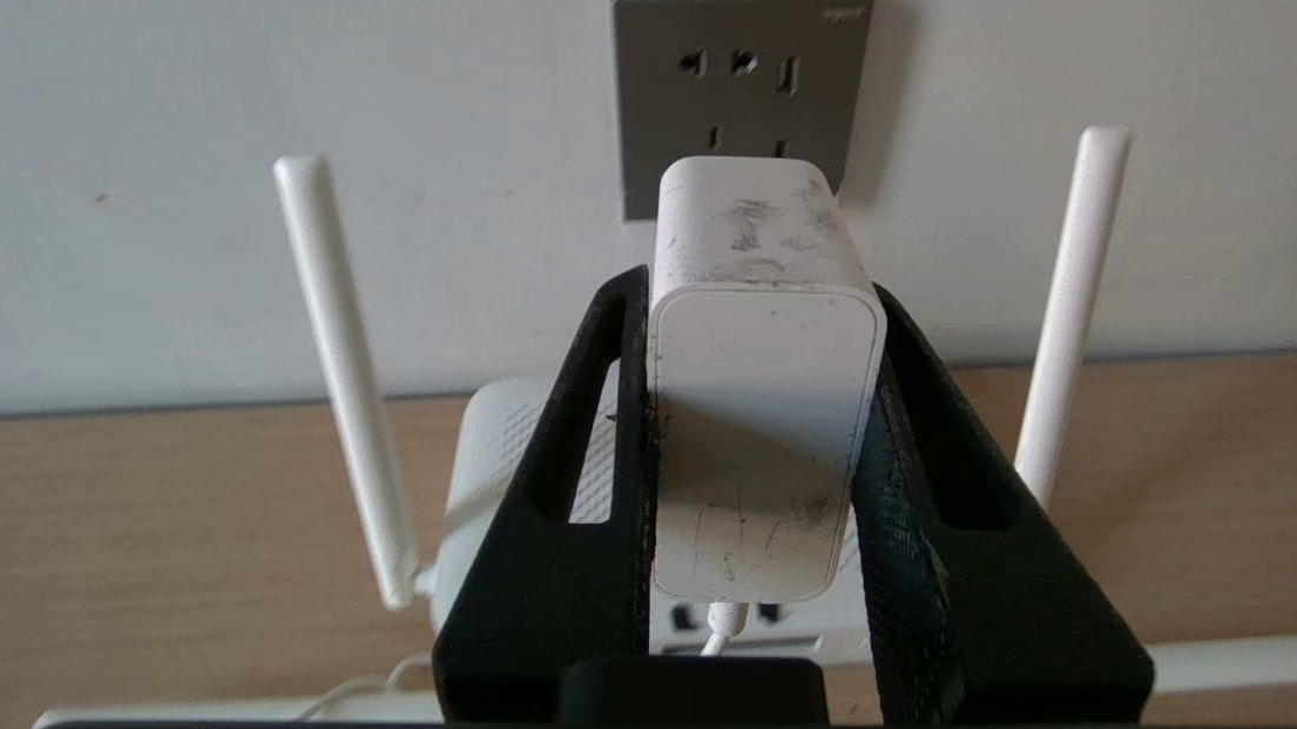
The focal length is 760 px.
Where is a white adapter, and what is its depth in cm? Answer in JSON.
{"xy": [768, 317], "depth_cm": 9.2}
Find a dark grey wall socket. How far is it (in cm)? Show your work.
Pixel: (737, 59)
Edge pixels: (618, 106), (854, 101)
Size in the image = √((854 − 618)² + (106 − 101)²) = 236 px
True size ≈ 8.3 cm
Distance from the camera = focal length × true size ÷ size in the image = 760 × 8.3 ÷ 236 = 26.7 cm
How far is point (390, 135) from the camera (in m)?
0.278
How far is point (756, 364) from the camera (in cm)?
9.5
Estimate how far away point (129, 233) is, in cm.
29.2
